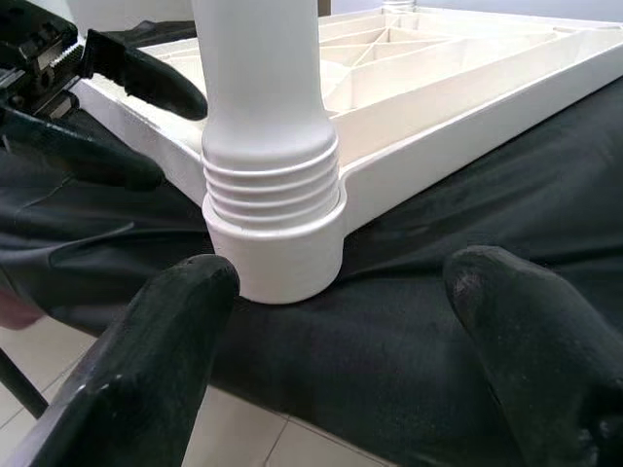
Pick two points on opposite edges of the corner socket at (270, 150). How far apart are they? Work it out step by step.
Physical size ≈ 4.7 cm
Endpoints: (203, 153), (338, 147)
Apparent size = √((338 - 203)² + (153 - 147)²) = 135 px
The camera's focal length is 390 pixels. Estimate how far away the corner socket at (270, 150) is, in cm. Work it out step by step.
Distance = focal length · physical size / apparent size = 390 · 4.7 / 135 = 13.6 cm
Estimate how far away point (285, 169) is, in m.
0.127
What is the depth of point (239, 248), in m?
0.144
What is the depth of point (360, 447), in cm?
12.7
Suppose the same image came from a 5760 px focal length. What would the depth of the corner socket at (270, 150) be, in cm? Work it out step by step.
Distance = focal length · physical size / apparent size = 5760 · 4.7 / 135 = 200.5 cm
